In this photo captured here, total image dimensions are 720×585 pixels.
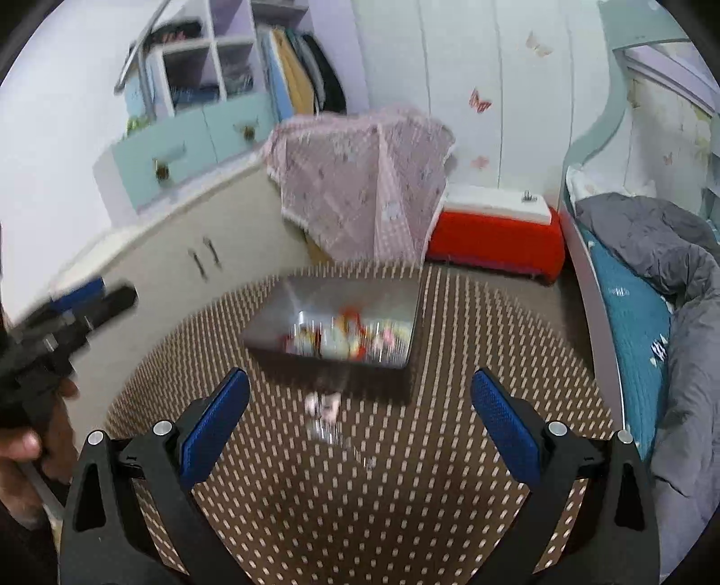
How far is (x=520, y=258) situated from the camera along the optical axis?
1.21m

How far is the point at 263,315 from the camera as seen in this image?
0.25 m

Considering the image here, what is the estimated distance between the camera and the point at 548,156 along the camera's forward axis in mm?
1086

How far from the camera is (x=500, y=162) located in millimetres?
1249

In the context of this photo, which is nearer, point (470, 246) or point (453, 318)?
point (453, 318)

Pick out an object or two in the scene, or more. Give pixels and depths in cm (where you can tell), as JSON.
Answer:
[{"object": "brown polka-dot cloth", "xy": [360, 495], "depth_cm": 16.6}, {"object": "red cord pendant", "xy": [351, 338]}, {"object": "silver metal box", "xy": [293, 310], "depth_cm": 29.0}]

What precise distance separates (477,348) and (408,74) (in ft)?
4.95

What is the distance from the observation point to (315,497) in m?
0.17

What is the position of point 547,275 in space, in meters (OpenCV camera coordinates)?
(0.970, -0.094, 1.186)

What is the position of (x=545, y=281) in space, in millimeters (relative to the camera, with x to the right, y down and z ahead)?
(1009, -63, 1261)

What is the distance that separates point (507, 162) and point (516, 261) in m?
0.55

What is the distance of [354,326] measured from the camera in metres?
0.29

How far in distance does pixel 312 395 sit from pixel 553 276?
1.41 m

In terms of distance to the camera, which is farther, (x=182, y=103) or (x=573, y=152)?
(x=573, y=152)

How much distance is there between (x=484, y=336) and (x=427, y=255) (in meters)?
1.24

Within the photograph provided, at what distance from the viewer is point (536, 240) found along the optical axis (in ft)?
3.64

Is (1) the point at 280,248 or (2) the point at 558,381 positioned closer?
(2) the point at 558,381

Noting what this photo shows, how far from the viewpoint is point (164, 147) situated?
633mm
